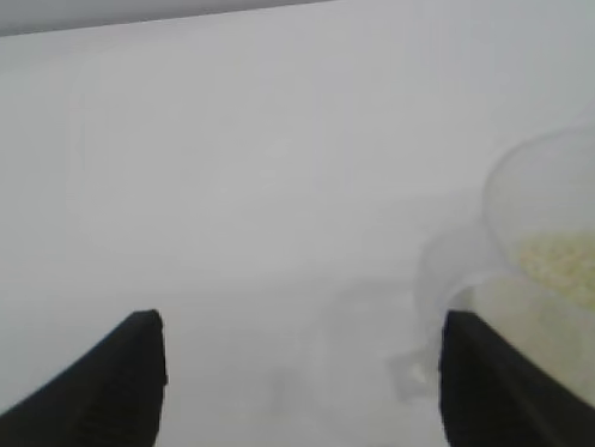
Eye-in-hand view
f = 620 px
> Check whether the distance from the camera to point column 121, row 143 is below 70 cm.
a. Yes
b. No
a
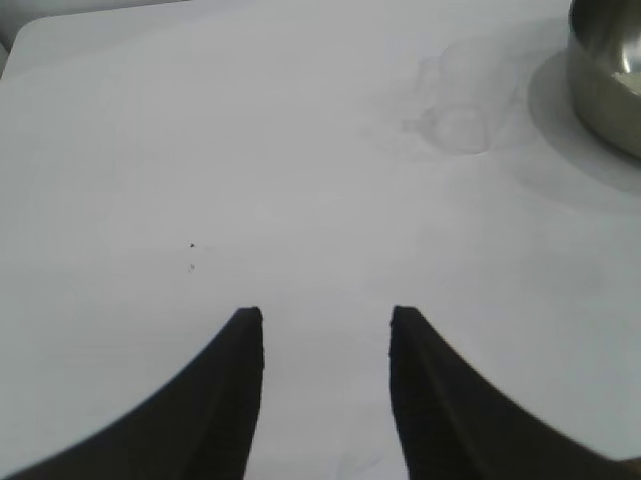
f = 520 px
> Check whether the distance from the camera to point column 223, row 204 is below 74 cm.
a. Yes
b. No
a
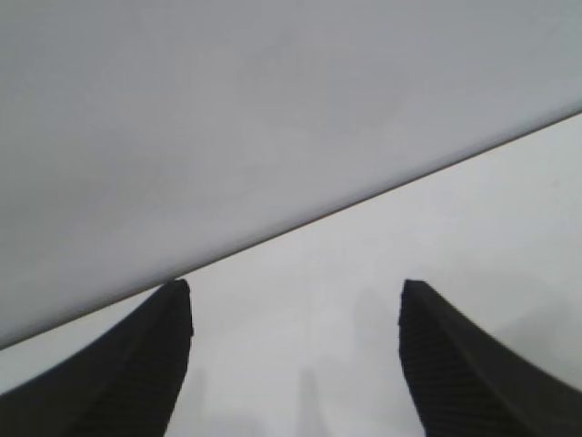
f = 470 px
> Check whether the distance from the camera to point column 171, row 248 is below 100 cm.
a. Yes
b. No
a
